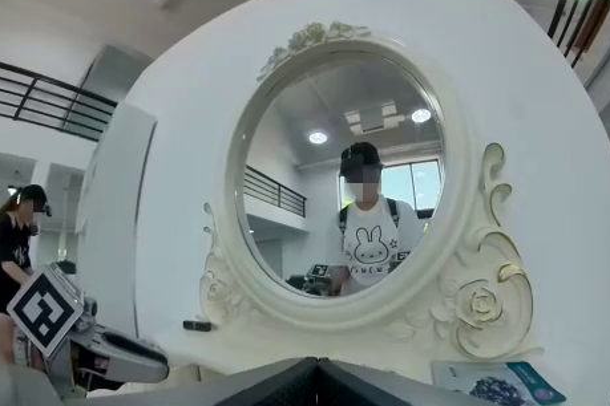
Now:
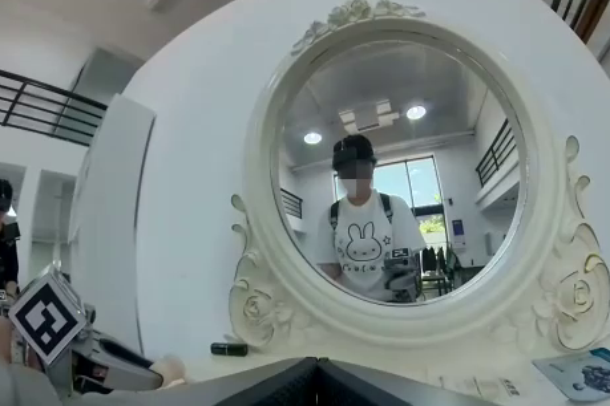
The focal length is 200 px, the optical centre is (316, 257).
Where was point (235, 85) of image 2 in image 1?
[219, 102]
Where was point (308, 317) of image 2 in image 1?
[250, 302]
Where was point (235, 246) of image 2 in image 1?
[207, 244]
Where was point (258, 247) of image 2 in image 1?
[220, 245]
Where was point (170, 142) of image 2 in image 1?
[167, 148]
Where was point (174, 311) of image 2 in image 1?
[163, 296]
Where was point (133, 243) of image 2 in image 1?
[134, 236]
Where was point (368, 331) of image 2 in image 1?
[288, 315]
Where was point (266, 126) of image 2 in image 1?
[233, 145]
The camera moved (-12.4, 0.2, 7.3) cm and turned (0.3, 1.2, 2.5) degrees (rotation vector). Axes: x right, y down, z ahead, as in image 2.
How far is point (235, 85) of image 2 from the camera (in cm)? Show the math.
In image 1: (219, 102)
Lens distortion: too large to triangulate
Depth: about 46.6 cm
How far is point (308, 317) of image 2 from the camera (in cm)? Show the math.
In image 1: (250, 302)
Lens distortion: small
With the camera's turn undone = (250, 302) rotated by (-0.3, -1.2, -2.5) degrees = (247, 306)
Parallax in x = 247 - 308 = -61 px
Pixels from centre = 247 - 316 = -69 px
Depth = (focal length * move right - pixels from centre * move ahead) / parallax = (200 * (-12.4) - (-69) * 7.3) / (-61) = (-2480 - (-503.7)) / (-61) = -1976.3 / (-61) = 32.4 cm
